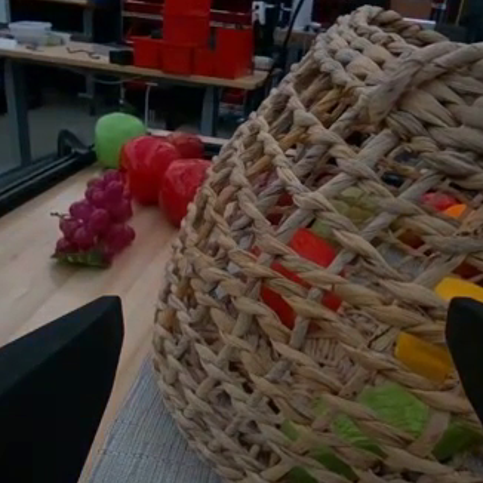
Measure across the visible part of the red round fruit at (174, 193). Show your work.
True size ≈ 6.9 cm
Endpoints: (164, 213), (193, 160)
Size in pixels = √((193 − 164)² + (213 − 160)²) = 60 px
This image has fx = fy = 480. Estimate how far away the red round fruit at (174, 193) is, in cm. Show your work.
Depth = focal length × true size ÷ size in pixels = 480 × 6.9 ÷ 60 = 55.2 cm
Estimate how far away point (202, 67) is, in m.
2.12
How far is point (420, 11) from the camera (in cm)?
244.3
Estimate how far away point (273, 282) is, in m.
0.17
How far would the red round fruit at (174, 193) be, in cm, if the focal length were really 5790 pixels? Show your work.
Depth = focal length × true size ÷ size in pixels = 5790 × 6.9 ÷ 60 = 665.9 cm
